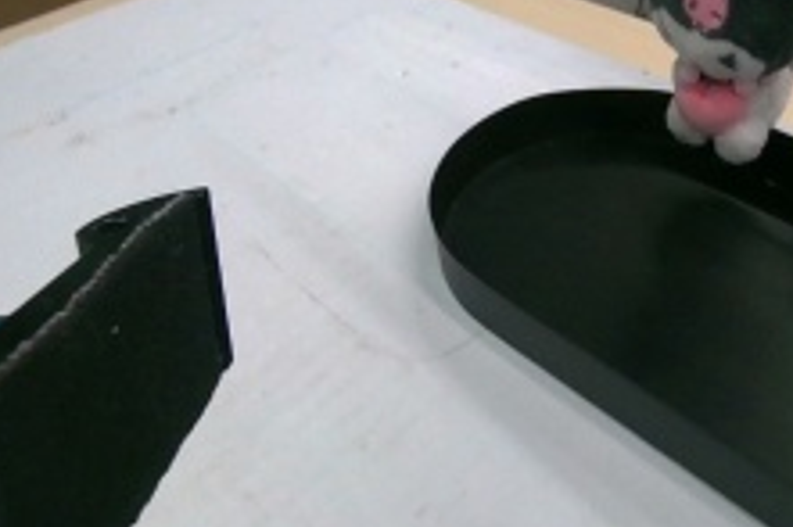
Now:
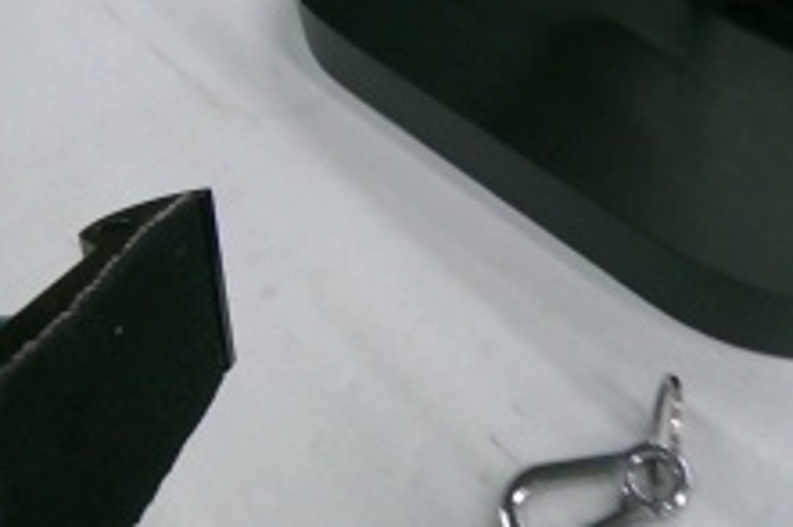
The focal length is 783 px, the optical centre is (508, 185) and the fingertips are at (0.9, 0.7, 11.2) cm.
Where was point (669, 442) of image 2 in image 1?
out of view
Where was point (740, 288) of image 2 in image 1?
out of view
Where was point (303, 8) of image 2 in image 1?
[440, 246]
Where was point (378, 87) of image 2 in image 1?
[515, 327]
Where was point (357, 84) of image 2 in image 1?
[496, 324]
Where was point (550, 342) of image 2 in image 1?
out of view
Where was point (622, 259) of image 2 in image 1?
[785, 518]
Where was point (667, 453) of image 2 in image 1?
out of view
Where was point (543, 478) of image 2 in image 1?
out of view
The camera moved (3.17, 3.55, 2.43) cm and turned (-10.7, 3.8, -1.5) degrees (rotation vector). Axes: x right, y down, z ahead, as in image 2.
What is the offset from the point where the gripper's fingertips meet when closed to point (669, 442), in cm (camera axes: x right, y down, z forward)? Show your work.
Same point in image 1: out of view, so can't triangulate
Estimated depth ≈ 20.3 cm
Right of the camera = (x - centre x) * depth / focal length = (669 - 508) * 20.3 / 783 = 4.2 cm
Down from the camera = (y - centre y) * depth / focal length = (442 - 185) * 20.3 / 783 = 6.7 cm
Offset = (right, down, depth) - fingertips = (4.2, 6.7, 20.3) - (0.9, 0.7, 11.2) = (3.3, 6.0, 9.1) cm
If I closed now, would that point be between the fingertips? no
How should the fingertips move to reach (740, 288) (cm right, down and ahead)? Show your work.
Same point in image 1: out of view, so can't triangulate
Estimated depth ≈ 20.8 cm
Right of the camera = (x - centre x) * depth / focal length = (740 - 508) * 20.8 / 783 = 6.2 cm
Down from the camera = (y - centre y) * depth / focal length = (288 - 185) * 20.8 / 783 = 2.7 cm
Offset = (right, down, depth) - fingertips = (6.2, 2.7, 20.8) - (0.9, 0.7, 11.2) = (5.3, 2.0, 9.6) cm
If I closed now, would that point be between the fingertips? no
